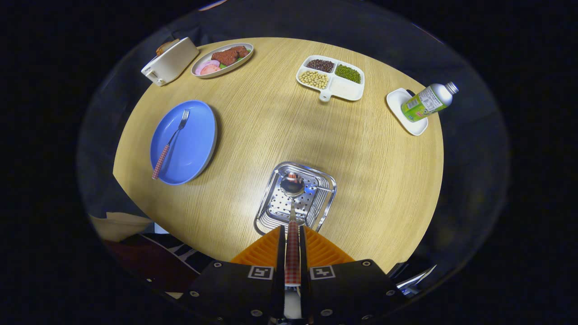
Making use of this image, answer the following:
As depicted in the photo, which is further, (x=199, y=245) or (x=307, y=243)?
(x=199, y=245)

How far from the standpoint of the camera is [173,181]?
9.31 inches

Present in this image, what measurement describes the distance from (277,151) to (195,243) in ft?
1.014

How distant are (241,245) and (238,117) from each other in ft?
0.982

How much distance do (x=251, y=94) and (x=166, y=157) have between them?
258 mm

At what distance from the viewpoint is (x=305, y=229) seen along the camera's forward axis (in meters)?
0.131

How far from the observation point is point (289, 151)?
0.877 feet

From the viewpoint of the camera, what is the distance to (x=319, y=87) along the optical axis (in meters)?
0.267

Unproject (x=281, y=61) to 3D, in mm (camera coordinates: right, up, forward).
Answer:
(-29, 327, 293)

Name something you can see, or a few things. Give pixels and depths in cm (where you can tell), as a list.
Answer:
- green-labelled bottle (429,101)
- shiny perforated metal cutlery holder (316,199): 24.5 cm
- spoon (292,189)
- fork (162,158)
- white divided tray (347,88): 26.5 cm
- small white dish (399,113): 26.9 cm

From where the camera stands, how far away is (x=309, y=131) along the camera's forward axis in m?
0.272

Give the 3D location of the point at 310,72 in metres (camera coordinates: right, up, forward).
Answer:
(0.041, 0.253, 0.271)

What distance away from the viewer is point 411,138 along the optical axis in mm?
271

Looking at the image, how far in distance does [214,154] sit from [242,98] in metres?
0.153

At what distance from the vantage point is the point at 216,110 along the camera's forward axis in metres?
0.273

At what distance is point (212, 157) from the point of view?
262 mm
